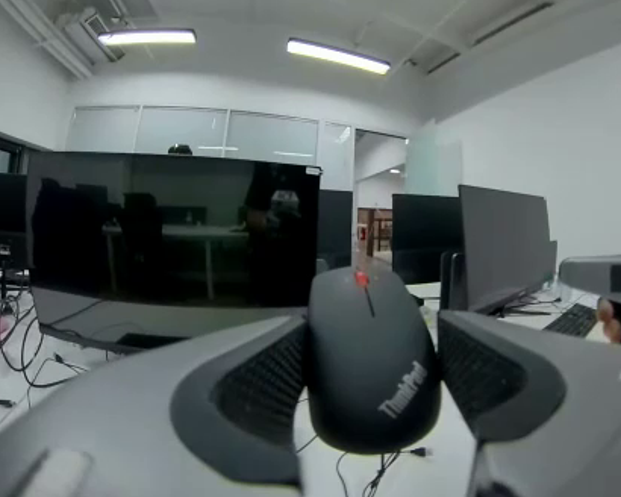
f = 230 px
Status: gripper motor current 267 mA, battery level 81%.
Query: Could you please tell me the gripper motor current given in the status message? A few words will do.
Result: It is 267 mA.
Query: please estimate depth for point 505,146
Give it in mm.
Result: 1595 millimeters
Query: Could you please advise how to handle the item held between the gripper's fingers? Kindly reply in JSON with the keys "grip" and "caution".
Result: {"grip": "Hold it gently by its two sides with light, even pressure", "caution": "Avoid squeezing hard or dropping it, and keep pressure off the buttons and scroll wheel"}
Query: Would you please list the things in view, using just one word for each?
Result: Mouse, gripper, monitors, cables, desk, keyboard, lights, doorway, walls, ceiling
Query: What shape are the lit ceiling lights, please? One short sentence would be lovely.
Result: The lit ceiling lights are long, narrow bars.
